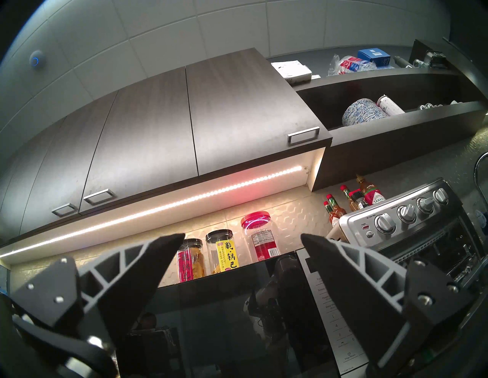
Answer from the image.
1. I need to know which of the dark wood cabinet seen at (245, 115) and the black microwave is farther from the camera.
the dark wood cabinet
